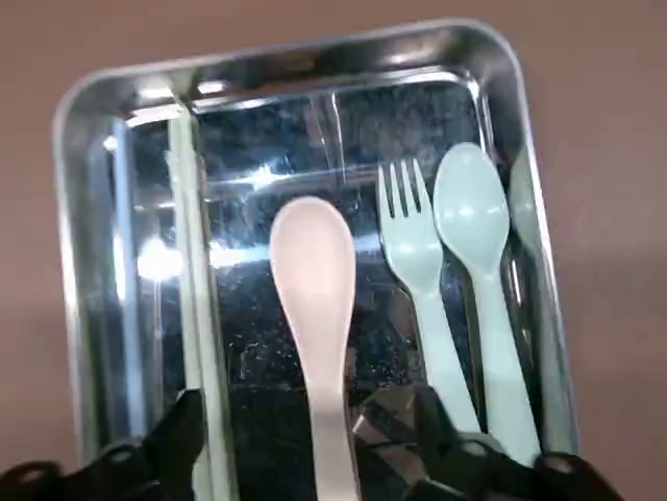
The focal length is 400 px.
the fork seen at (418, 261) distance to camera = 17.7 cm
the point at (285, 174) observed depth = 18.9 cm
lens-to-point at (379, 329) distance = 18.2 cm
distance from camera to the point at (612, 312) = 18.1 cm
